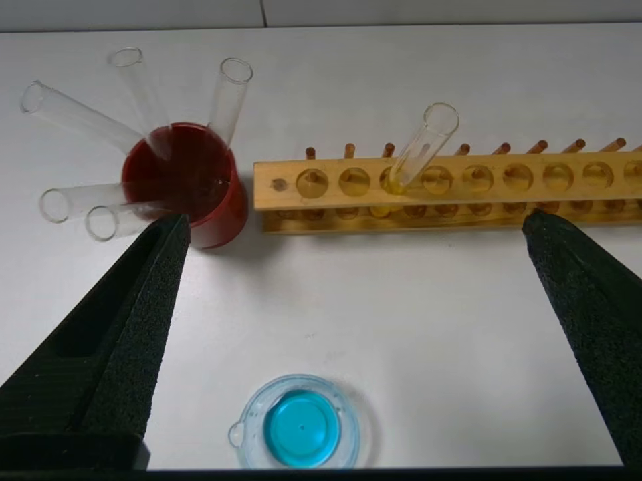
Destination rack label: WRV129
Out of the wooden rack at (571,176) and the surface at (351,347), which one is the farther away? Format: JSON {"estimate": "surface at (351,347)"}
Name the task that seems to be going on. Moving test tubes between cup and rack
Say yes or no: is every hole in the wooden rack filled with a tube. No, most of the holes are empty.
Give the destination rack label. The destination rack label is WRV129.
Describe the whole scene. A white tabletop holds a red cup with several clear glass tubes leaning out of it, next to a long wooden rack with a row of holes and pegs. One clear tube stands tilted in the rack, and a round clear container with a bright blue center sits near the bottom. Two dark gripper fingers reach in from the left and right edges.
